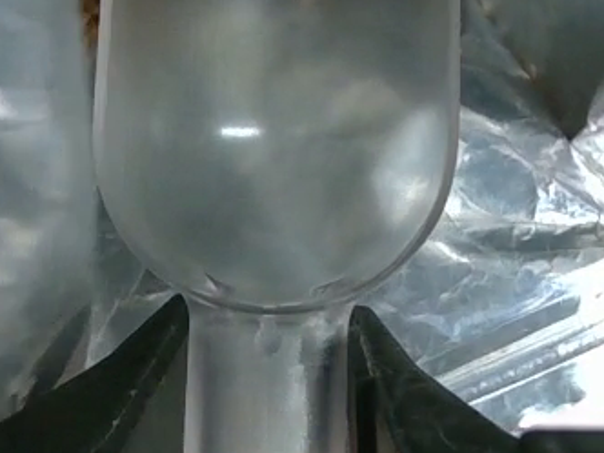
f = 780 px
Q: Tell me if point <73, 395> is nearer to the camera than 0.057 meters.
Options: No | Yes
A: No
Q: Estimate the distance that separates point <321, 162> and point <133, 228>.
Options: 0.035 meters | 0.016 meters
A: 0.035 meters
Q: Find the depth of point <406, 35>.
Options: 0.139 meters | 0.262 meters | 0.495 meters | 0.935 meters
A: 0.139 meters
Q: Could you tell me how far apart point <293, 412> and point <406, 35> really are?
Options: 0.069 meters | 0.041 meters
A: 0.069 meters
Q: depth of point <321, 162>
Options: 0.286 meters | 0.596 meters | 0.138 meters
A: 0.138 meters
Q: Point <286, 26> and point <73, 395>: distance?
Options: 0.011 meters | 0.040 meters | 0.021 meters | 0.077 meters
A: 0.077 meters
